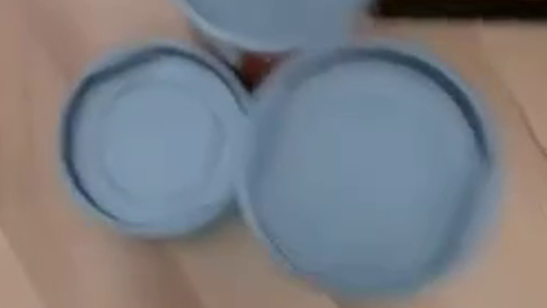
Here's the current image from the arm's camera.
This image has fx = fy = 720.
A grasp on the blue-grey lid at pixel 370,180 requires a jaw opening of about 6.3 centimeters.
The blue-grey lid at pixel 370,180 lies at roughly 18.3 centimeters from the camera.
